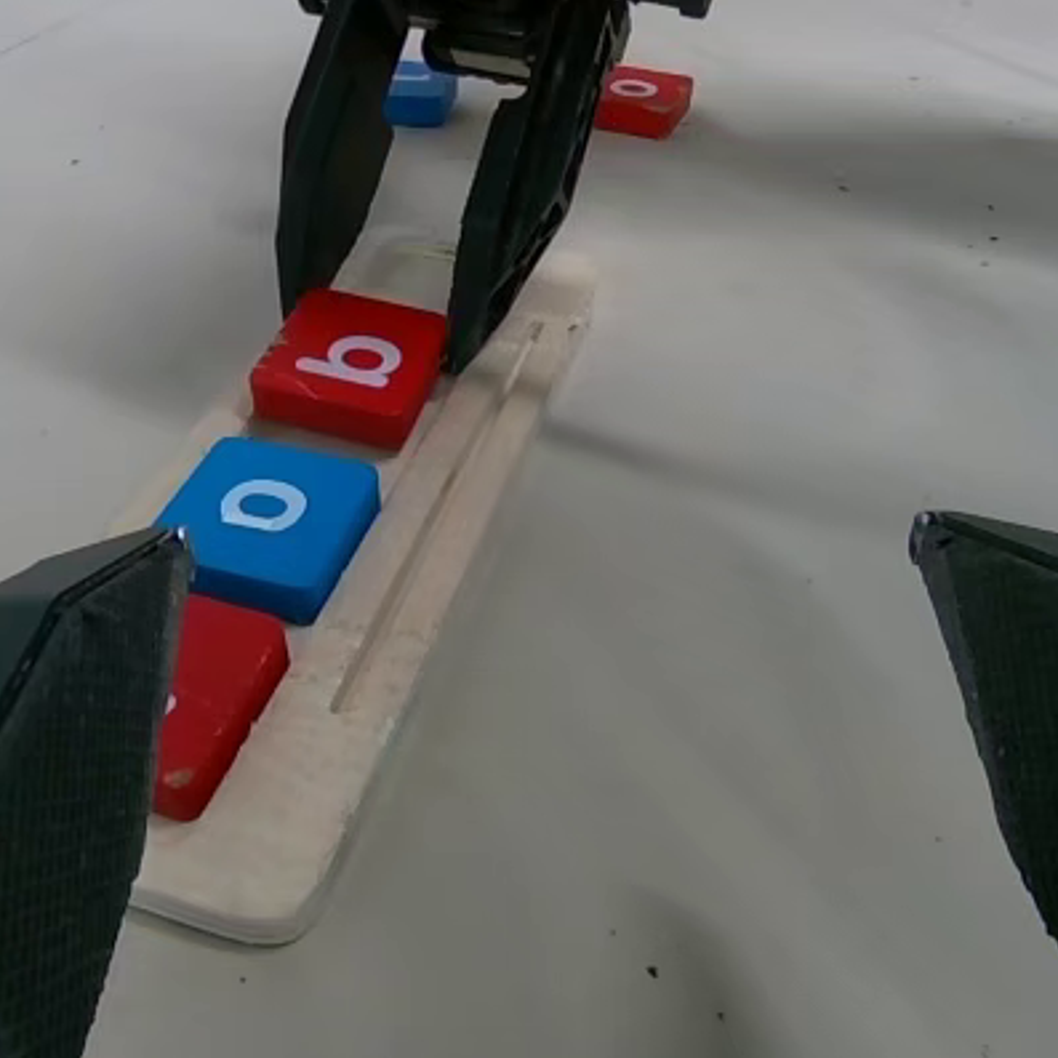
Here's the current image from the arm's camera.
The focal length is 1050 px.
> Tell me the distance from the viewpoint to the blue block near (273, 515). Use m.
about 0.17m
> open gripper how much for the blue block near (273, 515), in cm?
about 3cm
